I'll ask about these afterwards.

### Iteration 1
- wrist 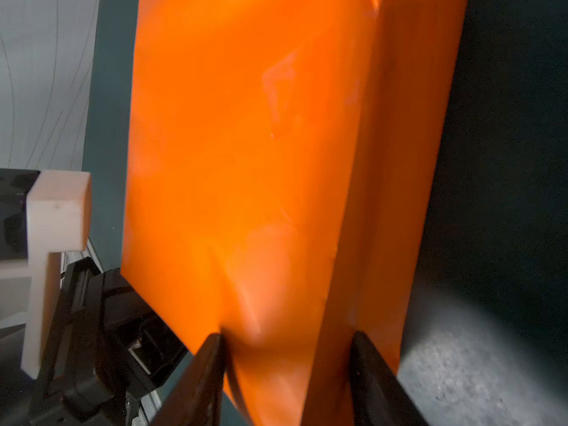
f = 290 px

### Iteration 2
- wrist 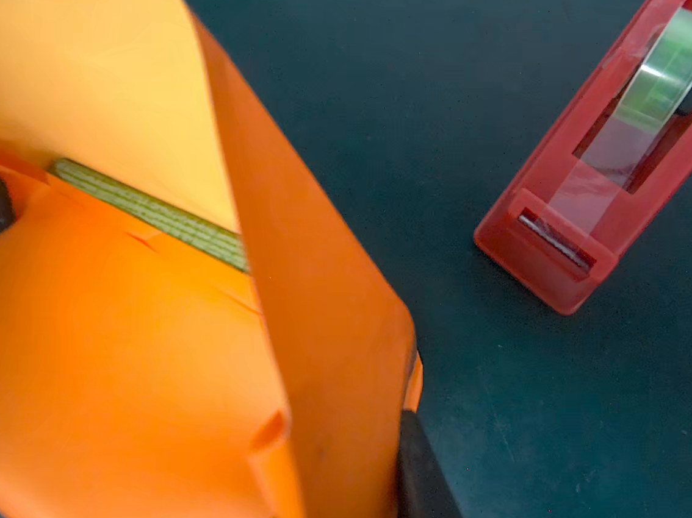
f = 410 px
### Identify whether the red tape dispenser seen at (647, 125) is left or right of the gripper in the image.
right

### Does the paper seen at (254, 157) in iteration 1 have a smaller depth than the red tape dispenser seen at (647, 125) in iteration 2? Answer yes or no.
yes

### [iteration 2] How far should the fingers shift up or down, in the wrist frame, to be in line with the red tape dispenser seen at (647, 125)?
36 millimeters up

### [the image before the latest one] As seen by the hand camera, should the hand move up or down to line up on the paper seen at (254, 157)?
up

